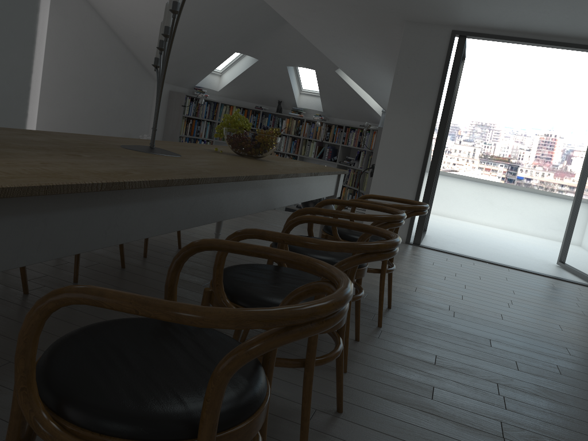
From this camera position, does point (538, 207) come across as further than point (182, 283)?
Yes

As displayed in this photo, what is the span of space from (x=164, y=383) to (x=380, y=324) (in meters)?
2.13

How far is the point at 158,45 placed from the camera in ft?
8.15

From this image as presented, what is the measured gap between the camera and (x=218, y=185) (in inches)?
74.1

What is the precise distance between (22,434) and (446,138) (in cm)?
631

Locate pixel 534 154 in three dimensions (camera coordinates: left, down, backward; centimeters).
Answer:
(-959, -201, -2031)

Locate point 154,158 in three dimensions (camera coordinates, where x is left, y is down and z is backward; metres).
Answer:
(0.55, -0.18, -1.99)

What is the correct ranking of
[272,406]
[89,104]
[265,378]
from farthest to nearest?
[89,104]
[272,406]
[265,378]

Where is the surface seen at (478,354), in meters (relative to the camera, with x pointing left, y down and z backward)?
(-1.01, 0.82, -2.78)

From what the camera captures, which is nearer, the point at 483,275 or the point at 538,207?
the point at 483,275

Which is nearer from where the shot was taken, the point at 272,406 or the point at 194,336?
the point at 194,336

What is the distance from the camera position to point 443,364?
255 cm

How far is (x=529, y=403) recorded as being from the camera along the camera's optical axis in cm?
229

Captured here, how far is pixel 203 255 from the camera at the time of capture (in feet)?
12.3

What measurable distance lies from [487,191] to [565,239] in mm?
3079

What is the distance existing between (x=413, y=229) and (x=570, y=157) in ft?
50.5

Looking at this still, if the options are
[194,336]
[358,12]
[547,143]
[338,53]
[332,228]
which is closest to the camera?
[194,336]

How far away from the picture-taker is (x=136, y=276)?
3.01m

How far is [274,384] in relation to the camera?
204 cm

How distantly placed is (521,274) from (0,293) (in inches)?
186

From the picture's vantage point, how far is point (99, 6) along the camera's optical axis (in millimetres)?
7368

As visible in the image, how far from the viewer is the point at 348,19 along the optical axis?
597cm

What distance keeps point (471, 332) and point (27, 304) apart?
247 centimetres
